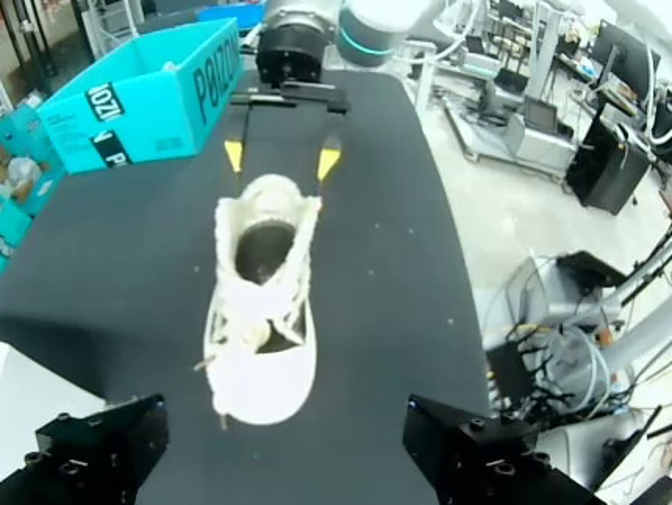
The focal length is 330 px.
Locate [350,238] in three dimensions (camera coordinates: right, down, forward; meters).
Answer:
(0.018, -0.016, 0.388)

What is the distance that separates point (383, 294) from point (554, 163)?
2.03m

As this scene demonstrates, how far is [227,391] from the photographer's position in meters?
0.22

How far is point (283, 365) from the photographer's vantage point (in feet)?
0.77

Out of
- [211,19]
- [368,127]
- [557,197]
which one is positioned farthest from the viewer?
[557,197]

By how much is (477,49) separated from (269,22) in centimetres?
310.2

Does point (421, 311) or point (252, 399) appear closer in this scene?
point (252, 399)

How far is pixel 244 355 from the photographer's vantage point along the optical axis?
225 mm

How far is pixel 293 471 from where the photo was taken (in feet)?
0.74

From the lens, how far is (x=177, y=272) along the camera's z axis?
0.34 m

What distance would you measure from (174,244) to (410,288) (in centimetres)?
28.1

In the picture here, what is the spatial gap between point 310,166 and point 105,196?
0.33 metres

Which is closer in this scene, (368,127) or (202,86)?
(202,86)

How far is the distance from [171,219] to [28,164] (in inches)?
75.52

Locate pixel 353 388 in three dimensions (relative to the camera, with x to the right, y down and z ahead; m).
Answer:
(0.019, 0.120, 0.278)

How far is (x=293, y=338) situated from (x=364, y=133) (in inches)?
16.18

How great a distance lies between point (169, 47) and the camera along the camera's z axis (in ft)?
2.11

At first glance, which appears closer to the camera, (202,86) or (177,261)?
(177,261)

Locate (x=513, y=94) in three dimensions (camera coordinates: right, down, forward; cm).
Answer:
(127.9, -112.2, 189.6)

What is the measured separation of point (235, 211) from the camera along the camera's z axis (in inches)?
11.21

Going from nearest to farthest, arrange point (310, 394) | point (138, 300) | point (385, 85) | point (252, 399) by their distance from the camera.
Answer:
point (252, 399), point (310, 394), point (138, 300), point (385, 85)

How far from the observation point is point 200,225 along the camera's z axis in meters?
0.39

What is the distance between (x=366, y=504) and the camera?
213mm
